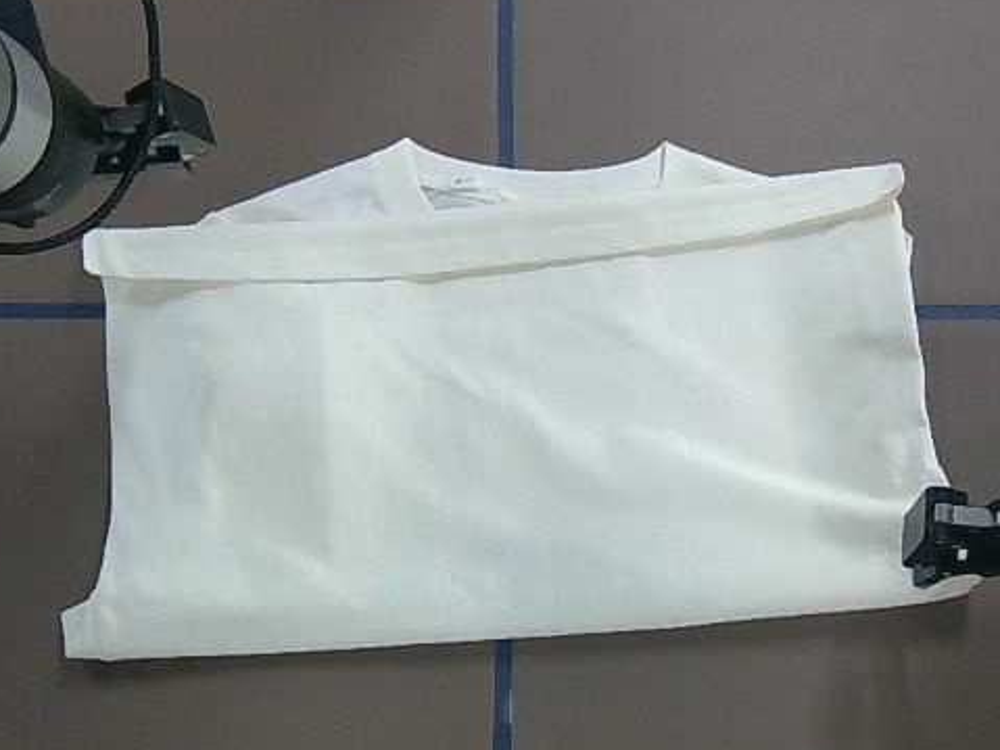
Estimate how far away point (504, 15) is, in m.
0.977
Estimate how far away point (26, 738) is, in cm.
80.1
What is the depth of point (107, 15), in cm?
97.7
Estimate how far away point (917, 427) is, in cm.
85.9
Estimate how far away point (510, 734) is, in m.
0.803
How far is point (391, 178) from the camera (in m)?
0.924
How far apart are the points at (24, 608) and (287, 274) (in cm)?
24.9
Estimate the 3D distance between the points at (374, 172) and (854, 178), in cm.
30.1
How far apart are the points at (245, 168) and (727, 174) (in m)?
0.307
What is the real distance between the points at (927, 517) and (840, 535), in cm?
10.8
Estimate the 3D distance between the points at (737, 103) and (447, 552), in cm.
36.3
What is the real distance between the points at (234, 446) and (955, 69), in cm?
53.4
